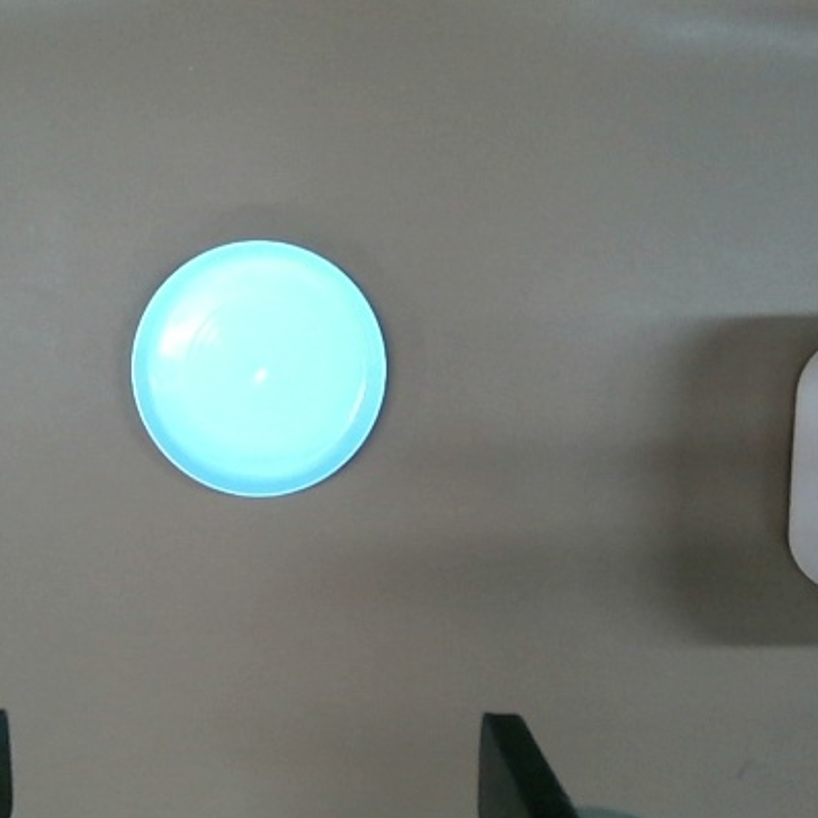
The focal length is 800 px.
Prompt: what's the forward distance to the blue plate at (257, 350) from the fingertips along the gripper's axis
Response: 43.6 cm.

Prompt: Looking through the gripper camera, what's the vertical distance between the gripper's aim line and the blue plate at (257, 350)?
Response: 10.3 cm up.

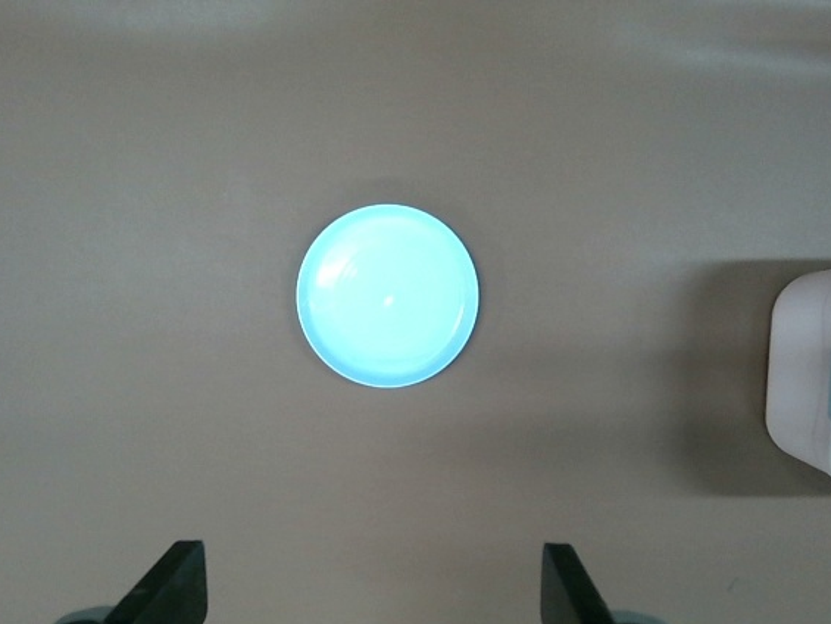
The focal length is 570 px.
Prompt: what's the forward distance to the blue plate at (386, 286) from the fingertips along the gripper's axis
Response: 43.6 cm.

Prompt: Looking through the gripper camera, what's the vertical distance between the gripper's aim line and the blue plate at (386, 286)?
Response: 10.0 cm up.

